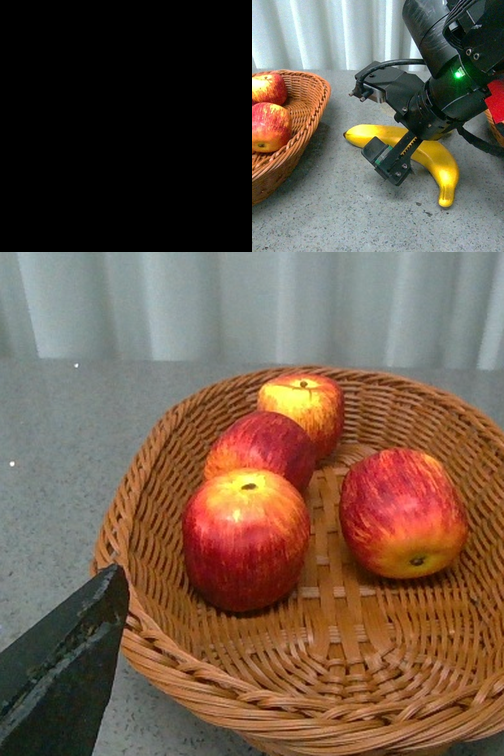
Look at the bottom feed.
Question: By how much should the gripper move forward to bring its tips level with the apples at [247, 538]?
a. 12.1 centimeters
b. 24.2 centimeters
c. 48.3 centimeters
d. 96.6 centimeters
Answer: a

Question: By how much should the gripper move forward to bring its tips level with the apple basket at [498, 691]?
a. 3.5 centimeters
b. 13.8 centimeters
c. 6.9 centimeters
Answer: a

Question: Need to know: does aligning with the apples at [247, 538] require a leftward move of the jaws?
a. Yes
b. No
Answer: a

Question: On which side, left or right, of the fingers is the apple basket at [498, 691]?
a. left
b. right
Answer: b

